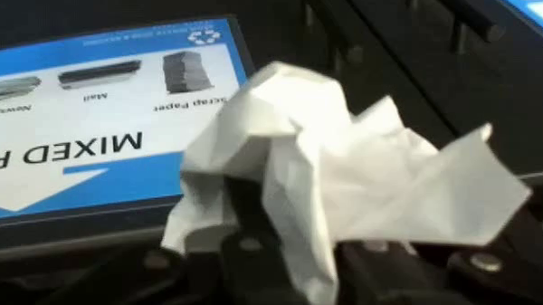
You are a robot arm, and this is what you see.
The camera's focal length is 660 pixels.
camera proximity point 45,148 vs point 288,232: point 288,232
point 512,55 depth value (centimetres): 45.4
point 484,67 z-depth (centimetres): 44.2
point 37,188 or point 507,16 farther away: point 507,16
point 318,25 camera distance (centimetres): 50.8
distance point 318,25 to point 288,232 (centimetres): 38.7
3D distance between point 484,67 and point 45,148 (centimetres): 27.7
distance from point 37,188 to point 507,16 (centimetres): 34.7
